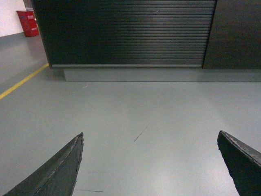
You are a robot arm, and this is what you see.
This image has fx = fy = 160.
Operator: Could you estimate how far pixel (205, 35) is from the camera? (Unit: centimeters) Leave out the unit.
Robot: 124.9
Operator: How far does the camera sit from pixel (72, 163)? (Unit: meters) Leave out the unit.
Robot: 0.084
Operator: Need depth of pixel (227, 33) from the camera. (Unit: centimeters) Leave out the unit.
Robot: 122.3
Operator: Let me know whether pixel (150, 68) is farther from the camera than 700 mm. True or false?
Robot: True.
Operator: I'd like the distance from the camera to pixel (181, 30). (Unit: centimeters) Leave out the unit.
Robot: 126.3
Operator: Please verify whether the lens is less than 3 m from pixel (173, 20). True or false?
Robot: True.
